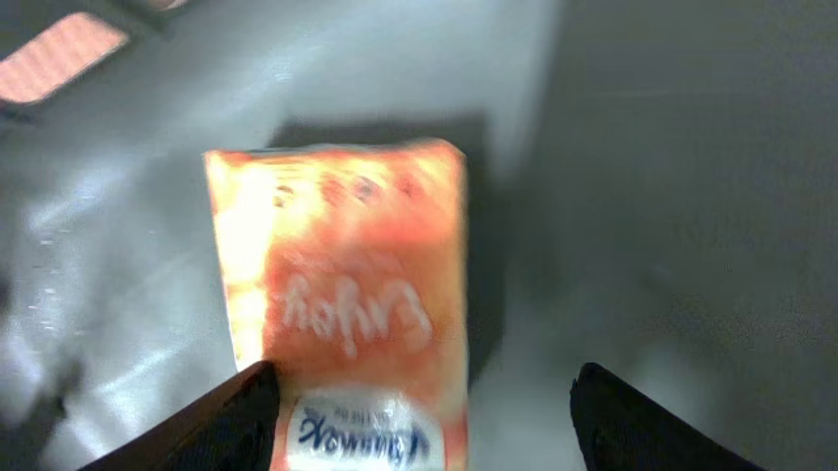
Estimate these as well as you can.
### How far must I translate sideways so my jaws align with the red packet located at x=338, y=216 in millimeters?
left: 16

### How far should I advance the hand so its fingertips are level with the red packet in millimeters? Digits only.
7

